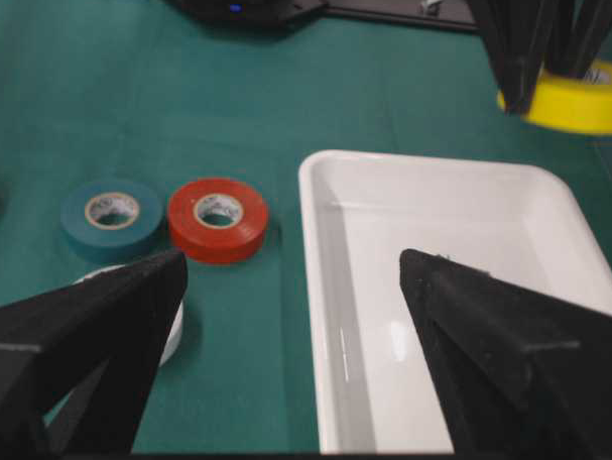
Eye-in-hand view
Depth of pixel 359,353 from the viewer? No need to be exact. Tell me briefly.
In camera coordinates, pixel 359,353 has a depth of 17 inches.
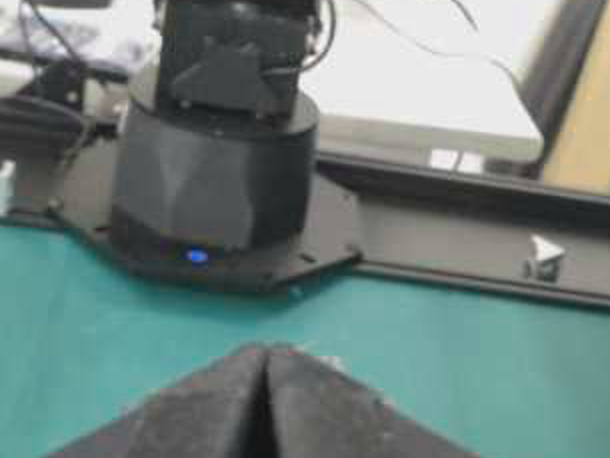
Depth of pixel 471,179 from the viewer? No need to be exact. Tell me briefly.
In camera coordinates, pixel 471,179 has a depth of 37 inches.
